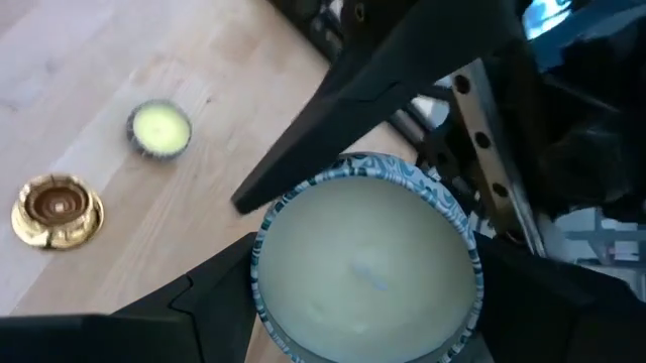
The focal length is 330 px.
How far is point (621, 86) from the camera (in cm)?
9.4
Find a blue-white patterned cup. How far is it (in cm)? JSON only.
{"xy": [382, 166], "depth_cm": 7.8}
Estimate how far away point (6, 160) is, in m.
0.29
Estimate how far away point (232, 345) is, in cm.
7.7
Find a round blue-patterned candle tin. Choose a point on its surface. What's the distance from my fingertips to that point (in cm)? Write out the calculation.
Where the fingertips would meet: at (356, 241), depth ≈ 11.0 cm
Round blue-patterned candle tin: at (368, 286), depth ≈ 8.9 cm
Forward = object depth − fingertip depth = 8.9 − 11.0 = -2.1 cm
Right of the fingertips ≈ 0.2 cm
Down from the fingertips ≈ 0.9 cm
Straight-line distance = √(forward² + right² + down²) = √((-2.1)² + 0.2² + 0.9²) = 2.3 cm
